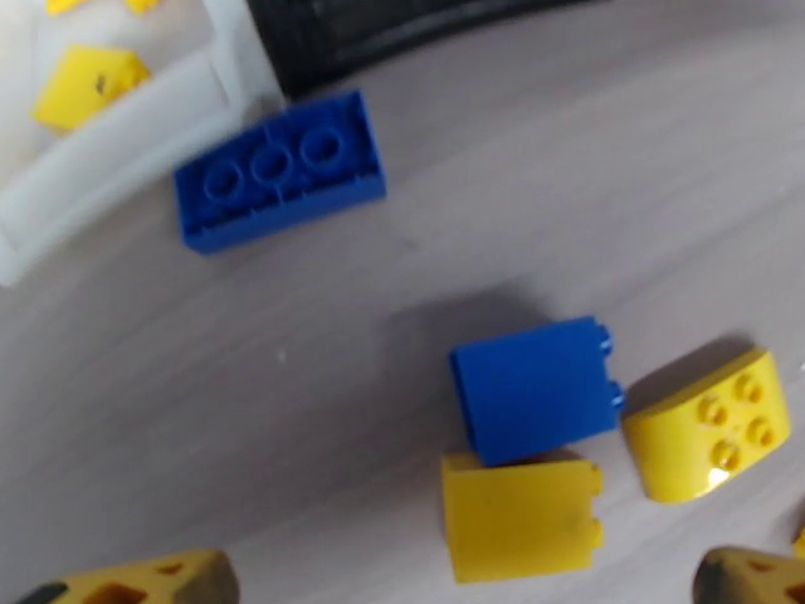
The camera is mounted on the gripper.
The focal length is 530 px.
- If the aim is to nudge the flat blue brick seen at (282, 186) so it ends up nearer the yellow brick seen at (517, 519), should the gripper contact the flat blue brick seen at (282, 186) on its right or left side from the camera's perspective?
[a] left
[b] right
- [a] left
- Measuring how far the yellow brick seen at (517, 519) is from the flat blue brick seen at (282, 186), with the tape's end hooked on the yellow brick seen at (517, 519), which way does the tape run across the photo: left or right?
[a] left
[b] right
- [a] left
